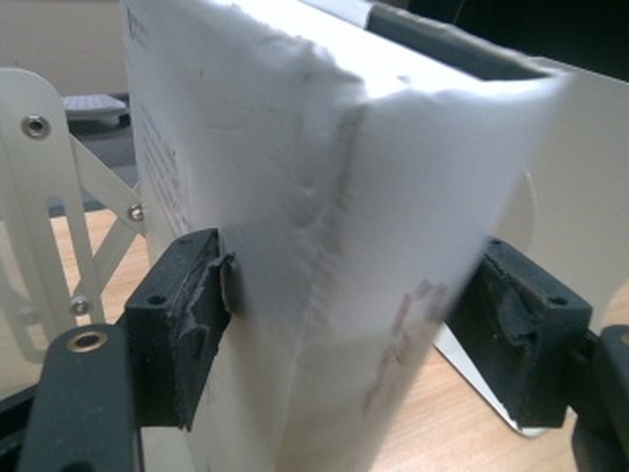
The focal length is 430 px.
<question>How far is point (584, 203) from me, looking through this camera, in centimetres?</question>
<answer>27.4 centimetres</answer>
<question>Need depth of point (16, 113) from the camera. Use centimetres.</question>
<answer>15.2 centimetres</answer>
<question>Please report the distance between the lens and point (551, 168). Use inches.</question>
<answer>11.3 inches</answer>
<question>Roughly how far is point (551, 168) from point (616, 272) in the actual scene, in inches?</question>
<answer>2.9 inches</answer>
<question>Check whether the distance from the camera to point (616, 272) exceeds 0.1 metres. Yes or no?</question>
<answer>yes</answer>
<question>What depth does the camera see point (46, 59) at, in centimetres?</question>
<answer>115.2 centimetres</answer>
